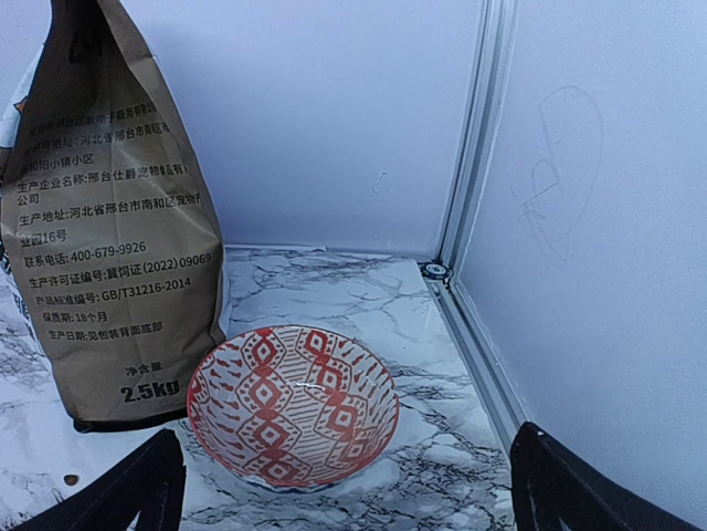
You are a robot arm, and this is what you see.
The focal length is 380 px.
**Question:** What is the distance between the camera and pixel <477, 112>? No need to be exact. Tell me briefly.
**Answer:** That's 42 cm.

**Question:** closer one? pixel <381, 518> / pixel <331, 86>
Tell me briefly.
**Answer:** That would be pixel <381, 518>.

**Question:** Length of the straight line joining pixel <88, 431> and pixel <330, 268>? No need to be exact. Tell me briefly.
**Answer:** Roughly 30 cm in a straight line.

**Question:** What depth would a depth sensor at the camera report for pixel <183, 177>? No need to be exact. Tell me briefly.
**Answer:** 18 cm from the camera.

